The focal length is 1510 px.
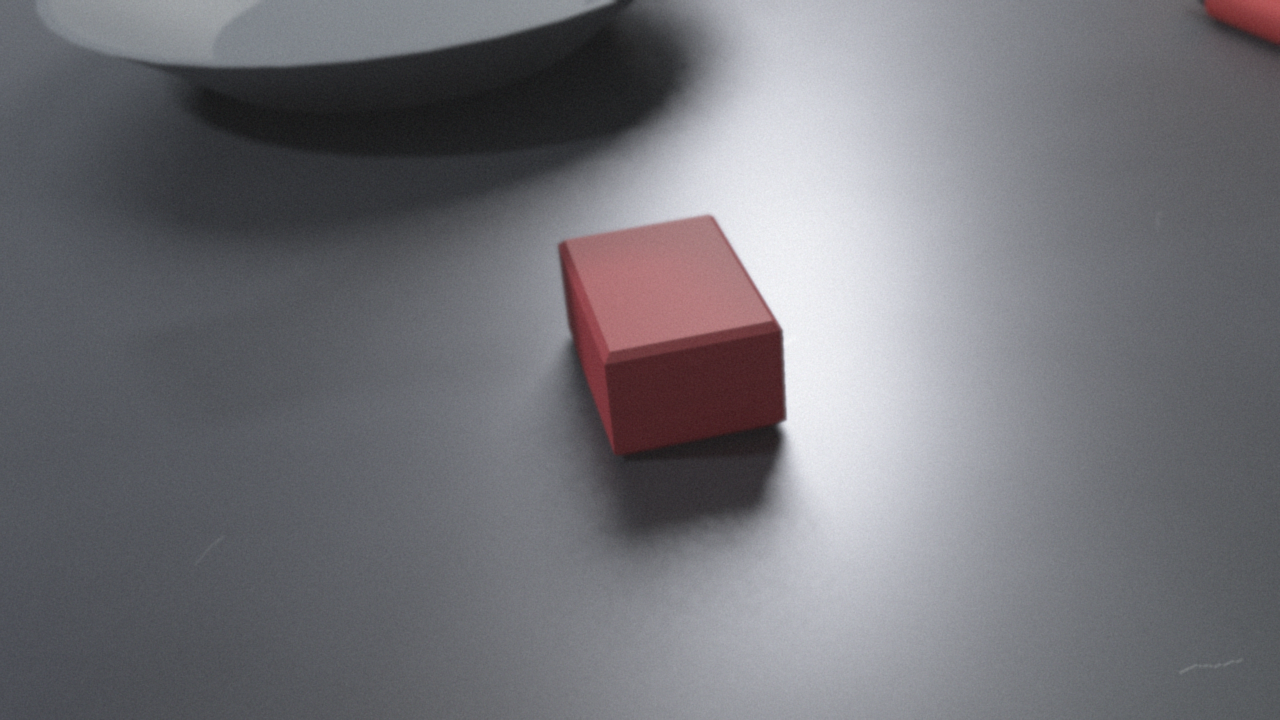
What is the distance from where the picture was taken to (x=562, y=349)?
0.820ft

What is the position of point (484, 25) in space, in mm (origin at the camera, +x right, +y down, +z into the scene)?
(-39, -83, 376)

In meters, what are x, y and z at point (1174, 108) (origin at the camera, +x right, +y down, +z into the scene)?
(0.110, -0.052, 0.309)

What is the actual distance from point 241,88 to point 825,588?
0.655 feet

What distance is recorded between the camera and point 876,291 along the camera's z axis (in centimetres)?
25.7

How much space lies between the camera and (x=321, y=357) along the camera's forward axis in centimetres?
25.4

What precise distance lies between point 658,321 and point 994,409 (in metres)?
0.052

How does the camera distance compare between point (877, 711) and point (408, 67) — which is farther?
point (408, 67)

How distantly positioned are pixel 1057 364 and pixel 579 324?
7.4 centimetres

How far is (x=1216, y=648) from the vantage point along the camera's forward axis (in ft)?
0.588

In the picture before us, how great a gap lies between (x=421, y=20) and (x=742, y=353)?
20.0cm

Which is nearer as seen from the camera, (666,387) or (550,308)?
(666,387)

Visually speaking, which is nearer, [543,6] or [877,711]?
[877,711]

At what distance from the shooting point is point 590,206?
0.294 metres

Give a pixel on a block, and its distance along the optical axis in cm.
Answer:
(672, 334), 21.6 cm

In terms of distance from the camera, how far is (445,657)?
0.622 feet

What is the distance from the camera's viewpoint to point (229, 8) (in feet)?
1.316

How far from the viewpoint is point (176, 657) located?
19.4 centimetres
